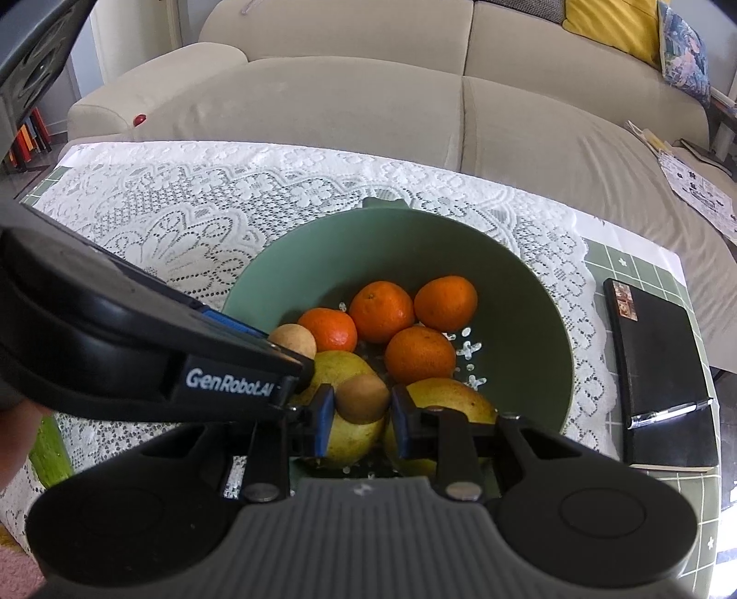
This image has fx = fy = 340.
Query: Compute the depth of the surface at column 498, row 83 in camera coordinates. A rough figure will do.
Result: 829 mm
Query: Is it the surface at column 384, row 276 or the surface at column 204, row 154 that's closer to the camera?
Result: The surface at column 384, row 276
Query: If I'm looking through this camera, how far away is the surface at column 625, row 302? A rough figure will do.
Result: 286 mm
